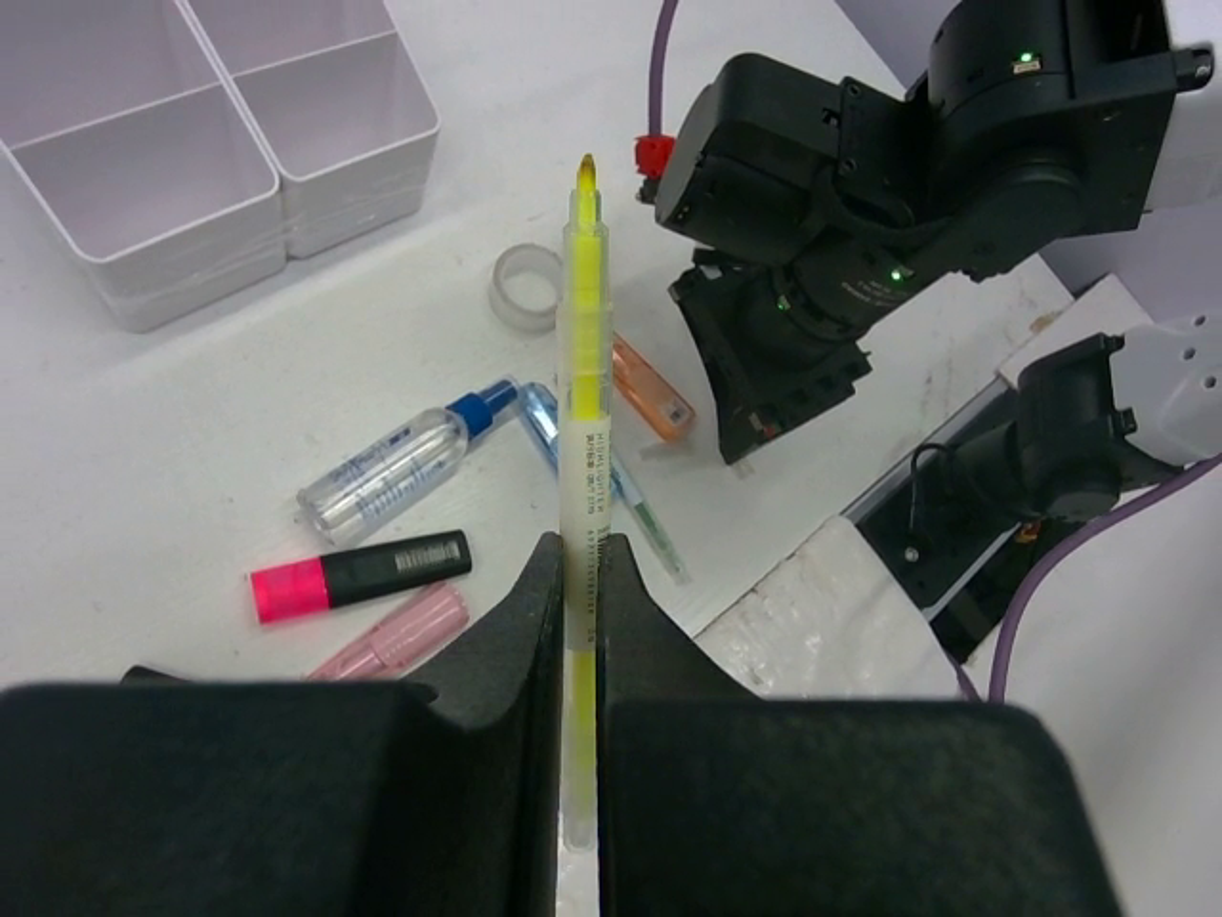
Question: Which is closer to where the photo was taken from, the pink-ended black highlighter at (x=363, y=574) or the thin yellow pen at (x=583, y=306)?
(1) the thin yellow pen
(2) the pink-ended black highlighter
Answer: 1

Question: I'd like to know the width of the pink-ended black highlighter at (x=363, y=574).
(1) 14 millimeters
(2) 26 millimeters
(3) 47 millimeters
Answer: 2

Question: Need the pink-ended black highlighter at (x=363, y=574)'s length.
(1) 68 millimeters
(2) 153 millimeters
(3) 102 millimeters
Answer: 3

